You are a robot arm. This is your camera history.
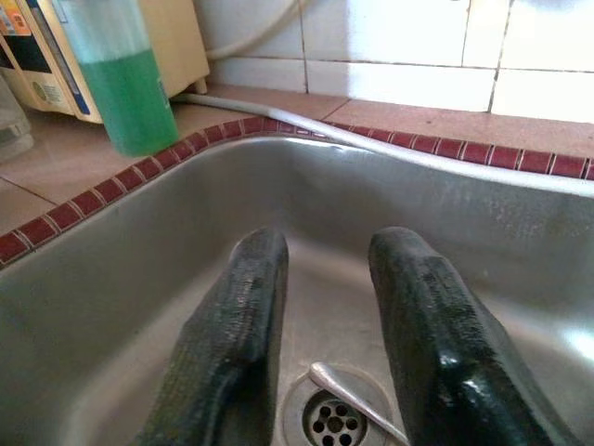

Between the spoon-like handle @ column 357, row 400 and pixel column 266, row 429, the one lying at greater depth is the spoon-like handle @ column 357, row 400.
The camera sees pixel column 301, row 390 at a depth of 302 millimeters.
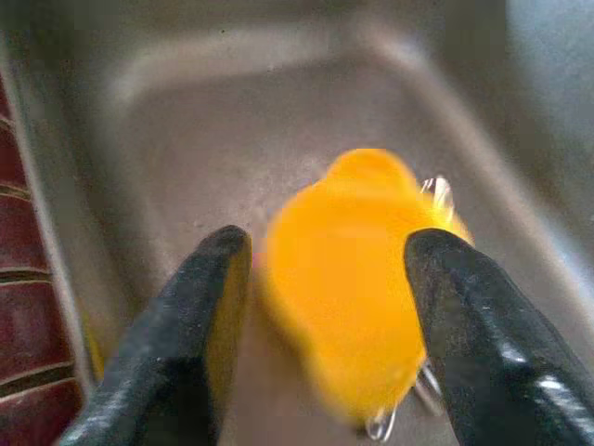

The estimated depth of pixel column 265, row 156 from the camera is 275 millimeters.
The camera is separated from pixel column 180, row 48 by 266 millimeters.
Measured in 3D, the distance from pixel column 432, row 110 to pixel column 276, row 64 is 144 millimeters.
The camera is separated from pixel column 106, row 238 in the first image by 291 millimeters.
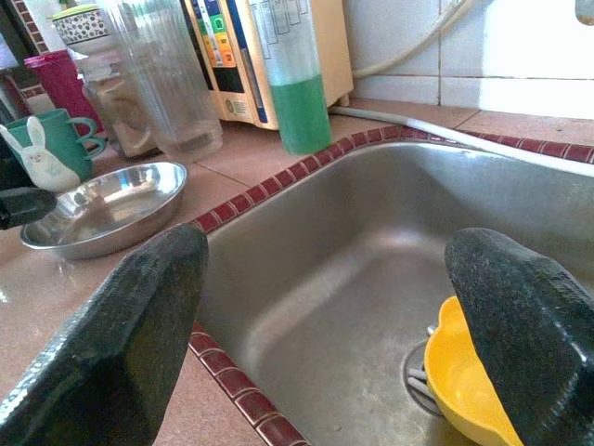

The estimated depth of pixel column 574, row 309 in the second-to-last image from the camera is 275 millimeters.
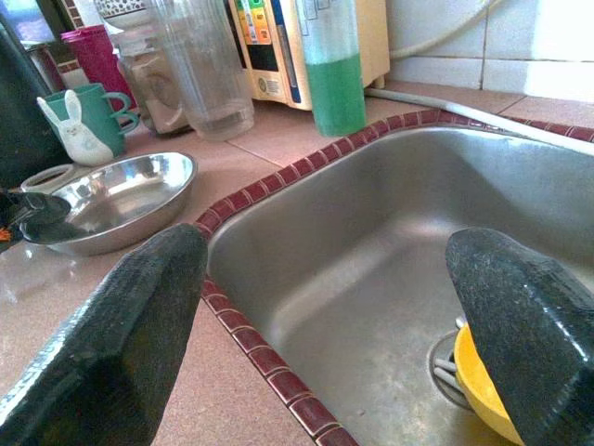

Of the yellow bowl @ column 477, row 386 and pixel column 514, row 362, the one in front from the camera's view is pixel column 514, row 362.
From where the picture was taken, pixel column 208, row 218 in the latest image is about 334 millimeters away.
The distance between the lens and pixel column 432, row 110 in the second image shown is 330 millimeters.
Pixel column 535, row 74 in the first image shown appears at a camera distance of 291 millimeters.
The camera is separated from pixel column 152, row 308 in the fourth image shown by 67 millimeters.
